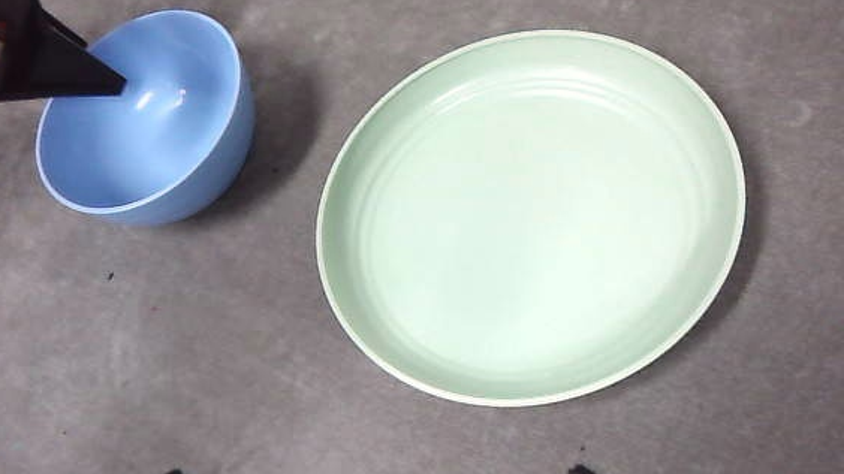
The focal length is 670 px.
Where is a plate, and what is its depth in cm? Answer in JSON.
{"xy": [530, 213], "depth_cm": 34.2}
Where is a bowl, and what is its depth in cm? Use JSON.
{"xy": [148, 114], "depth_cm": 43.5}
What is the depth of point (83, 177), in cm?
40.1
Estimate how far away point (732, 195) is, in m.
0.295
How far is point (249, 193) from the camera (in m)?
0.411
